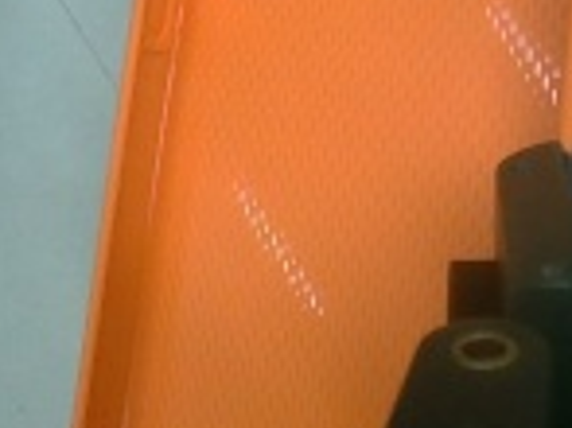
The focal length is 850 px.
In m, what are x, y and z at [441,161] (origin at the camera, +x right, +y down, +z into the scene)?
(0.021, -0.007, 0.115)

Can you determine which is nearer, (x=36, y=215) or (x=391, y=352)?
(x=391, y=352)

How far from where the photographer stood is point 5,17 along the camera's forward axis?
0.851 feet

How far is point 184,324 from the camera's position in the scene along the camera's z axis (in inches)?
5.56

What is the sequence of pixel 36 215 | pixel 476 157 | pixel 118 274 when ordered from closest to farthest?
pixel 476 157 → pixel 118 274 → pixel 36 215

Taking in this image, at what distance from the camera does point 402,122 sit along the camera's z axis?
4.68 inches

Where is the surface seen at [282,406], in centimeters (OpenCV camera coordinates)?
(0.0, 2.8, 12.9)

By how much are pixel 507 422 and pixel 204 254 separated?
89mm

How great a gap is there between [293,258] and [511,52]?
0.145 feet

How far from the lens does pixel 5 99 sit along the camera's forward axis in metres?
0.250

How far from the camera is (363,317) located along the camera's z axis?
0.121 meters

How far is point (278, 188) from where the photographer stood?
131 mm

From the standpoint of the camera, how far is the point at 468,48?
0.114 meters

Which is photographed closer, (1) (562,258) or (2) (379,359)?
(1) (562,258)

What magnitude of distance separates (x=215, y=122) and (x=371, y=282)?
38 millimetres

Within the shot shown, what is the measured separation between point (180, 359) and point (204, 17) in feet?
0.180

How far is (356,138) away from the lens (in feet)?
0.404

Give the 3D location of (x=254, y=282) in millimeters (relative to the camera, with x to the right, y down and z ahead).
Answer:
(-4, 10, 133)

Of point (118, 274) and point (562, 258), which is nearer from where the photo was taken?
point (562, 258)

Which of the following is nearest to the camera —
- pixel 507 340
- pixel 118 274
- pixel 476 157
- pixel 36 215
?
pixel 507 340

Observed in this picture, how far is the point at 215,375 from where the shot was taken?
0.450 ft

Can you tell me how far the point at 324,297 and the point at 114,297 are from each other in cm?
3.6

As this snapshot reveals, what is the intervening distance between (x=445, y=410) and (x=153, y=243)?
0.095 metres
